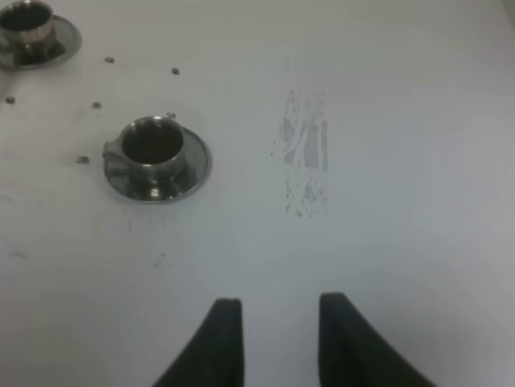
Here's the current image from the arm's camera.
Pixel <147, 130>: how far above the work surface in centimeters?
3.7
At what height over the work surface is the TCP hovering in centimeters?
24.4
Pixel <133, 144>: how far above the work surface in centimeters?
3.4
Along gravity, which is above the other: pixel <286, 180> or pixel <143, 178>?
pixel <143, 178>
